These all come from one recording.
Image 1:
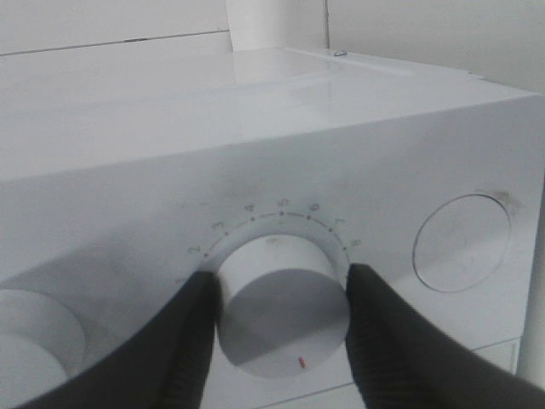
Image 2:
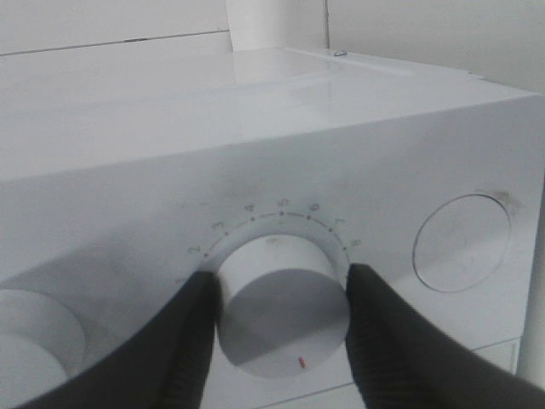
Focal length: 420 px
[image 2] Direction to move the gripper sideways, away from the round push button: left.
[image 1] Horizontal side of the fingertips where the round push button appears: right
